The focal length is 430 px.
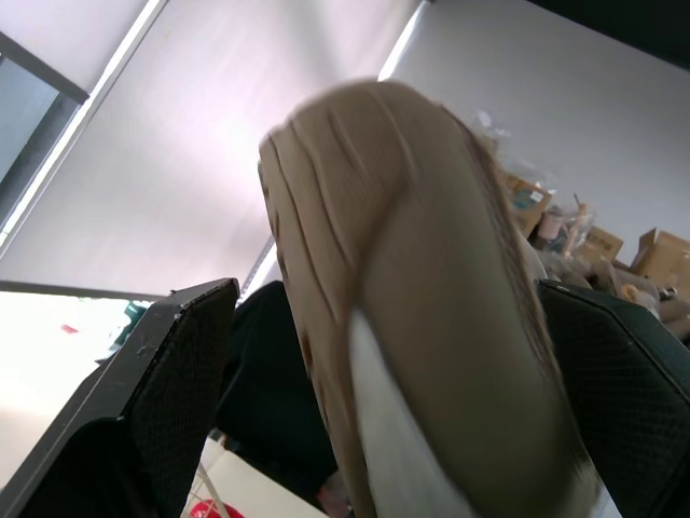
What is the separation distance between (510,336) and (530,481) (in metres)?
0.025

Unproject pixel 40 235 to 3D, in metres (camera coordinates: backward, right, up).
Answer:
(-0.934, -0.674, 0.054)

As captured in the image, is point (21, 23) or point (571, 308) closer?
point (571, 308)

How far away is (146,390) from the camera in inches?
2.45

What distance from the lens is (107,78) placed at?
0.929 m

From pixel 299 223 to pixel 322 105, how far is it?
2.9 centimetres

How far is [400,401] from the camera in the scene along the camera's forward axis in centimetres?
7.5

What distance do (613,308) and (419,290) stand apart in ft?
0.114

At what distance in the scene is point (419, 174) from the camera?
0.084 meters

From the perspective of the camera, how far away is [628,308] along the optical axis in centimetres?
7.6

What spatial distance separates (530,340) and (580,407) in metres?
0.018

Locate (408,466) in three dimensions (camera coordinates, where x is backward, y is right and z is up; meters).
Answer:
(-0.079, 0.012, -0.038)

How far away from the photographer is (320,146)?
0.303 feet

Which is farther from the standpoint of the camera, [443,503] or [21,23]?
[21,23]

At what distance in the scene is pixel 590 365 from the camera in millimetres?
79

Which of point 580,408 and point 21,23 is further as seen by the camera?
point 21,23

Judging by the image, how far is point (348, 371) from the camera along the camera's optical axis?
3.23 inches

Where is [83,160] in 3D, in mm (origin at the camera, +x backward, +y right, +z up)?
(-955, -591, 226)

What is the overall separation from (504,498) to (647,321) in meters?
0.039

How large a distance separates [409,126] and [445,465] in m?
0.065

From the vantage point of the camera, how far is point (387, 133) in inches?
3.46
